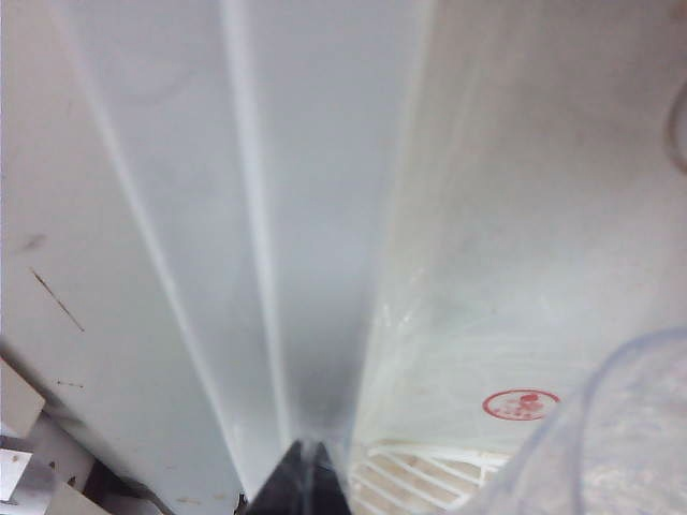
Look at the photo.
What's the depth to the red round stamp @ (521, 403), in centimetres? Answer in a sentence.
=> Measured from the camera, the red round stamp @ (521, 403) is 17.1 cm away.
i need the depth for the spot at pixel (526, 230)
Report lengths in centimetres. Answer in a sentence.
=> The z-distance from the camera to the spot at pixel (526, 230) is 11.6 cm.
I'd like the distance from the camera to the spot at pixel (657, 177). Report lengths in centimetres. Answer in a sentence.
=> From where the picture was taken, the spot at pixel (657, 177) is about 9.8 cm away.
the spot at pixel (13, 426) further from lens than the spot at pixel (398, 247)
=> yes
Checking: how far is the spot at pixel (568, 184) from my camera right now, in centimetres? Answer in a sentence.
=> In camera coordinates, the spot at pixel (568, 184) has a depth of 10.4 cm.
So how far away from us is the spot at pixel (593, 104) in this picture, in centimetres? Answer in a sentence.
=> The depth of the spot at pixel (593, 104) is 8.9 cm.
